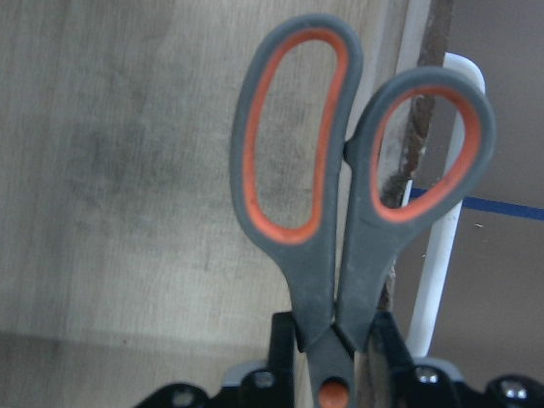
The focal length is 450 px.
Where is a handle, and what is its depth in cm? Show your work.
Pixel: (303, 248)
Endpoints: (230, 171), (337, 184)
Size in the image = sqrt((337 - 230)^2 + (184 - 171)^2) = 108 px
True size: about 3.4 cm
Distance = focal length * true size / size in the image = 450 * 3.4 / 108 = 14.2 cm
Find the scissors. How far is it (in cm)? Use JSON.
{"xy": [331, 323], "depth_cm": 14.5}
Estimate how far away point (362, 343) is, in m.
0.144
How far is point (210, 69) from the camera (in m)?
0.239
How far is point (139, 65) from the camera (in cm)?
23.4
